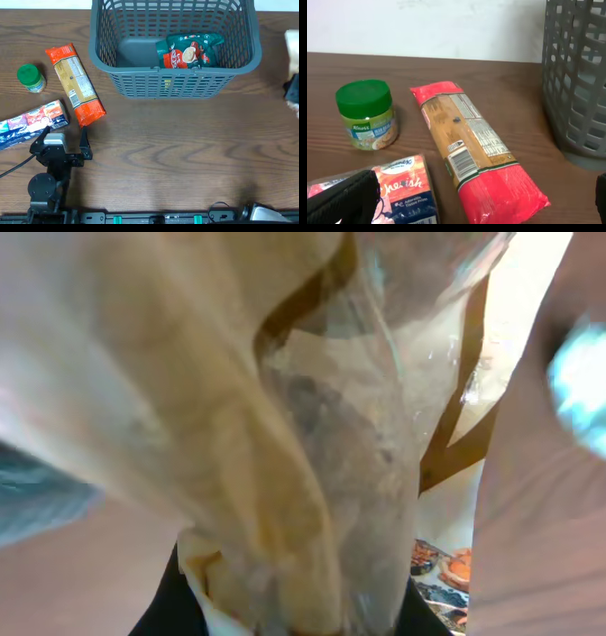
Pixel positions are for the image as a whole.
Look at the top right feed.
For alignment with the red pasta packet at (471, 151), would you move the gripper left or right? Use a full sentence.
Aligning the TCP with the red pasta packet at (471, 151) requires a shift to the left.
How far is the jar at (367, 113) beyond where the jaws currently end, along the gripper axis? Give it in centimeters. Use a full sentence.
In the pointing direction, the distance still to close between the jaws and the jar at (367, 113) is 18.0 centimeters.
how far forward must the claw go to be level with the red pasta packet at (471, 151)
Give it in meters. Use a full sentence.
Only counting the approach direction, the red pasta packet at (471, 151) is forward of the fingertip plane by 0.163 meters.
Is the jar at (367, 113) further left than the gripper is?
yes
